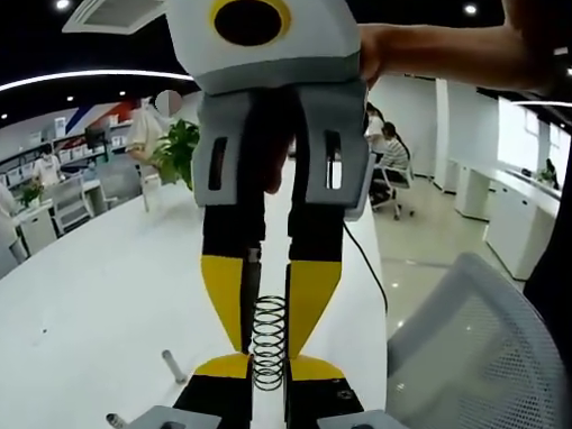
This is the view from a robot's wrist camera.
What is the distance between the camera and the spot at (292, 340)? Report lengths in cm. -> 9 cm.
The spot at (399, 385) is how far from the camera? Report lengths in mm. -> 224 mm.
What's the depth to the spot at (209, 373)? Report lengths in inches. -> 3 in.
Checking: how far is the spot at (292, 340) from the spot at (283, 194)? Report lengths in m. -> 0.88 m.
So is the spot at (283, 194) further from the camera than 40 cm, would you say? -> Yep.
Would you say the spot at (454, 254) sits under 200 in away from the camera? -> Yep.
